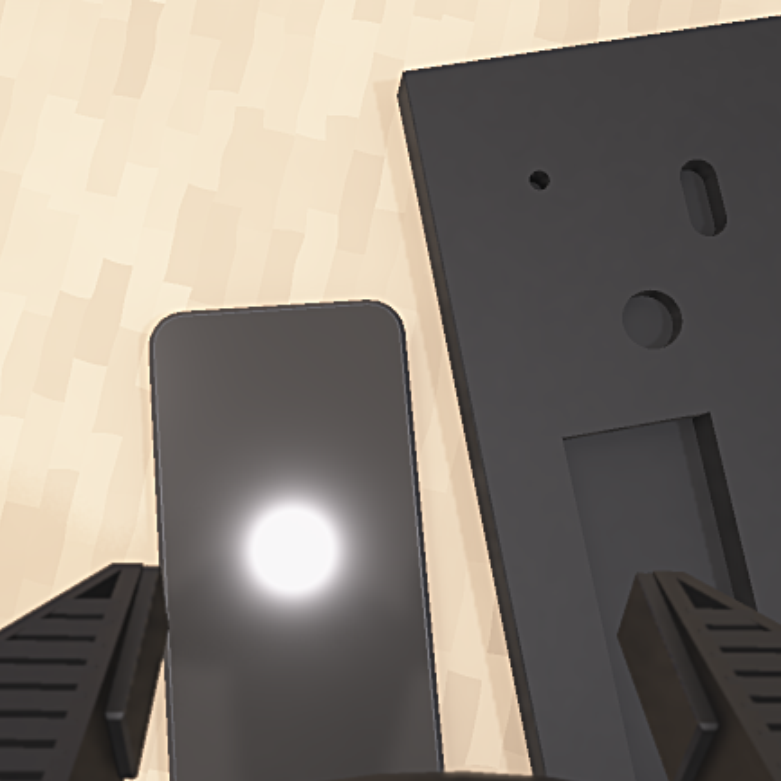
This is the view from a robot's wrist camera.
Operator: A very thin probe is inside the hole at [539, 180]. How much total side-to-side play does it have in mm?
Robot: 6 mm
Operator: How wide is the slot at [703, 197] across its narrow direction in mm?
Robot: 10 mm
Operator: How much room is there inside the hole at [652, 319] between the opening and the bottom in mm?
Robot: 6 mm
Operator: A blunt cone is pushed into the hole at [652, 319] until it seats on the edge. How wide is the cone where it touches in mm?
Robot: 16 mm
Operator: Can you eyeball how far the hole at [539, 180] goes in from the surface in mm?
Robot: 7 mm
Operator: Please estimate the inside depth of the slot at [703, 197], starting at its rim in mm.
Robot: 7 mm
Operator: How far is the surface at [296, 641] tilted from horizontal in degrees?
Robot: 0°
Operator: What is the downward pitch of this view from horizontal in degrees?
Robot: 78°
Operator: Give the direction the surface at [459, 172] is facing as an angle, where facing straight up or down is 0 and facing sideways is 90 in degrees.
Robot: 0°
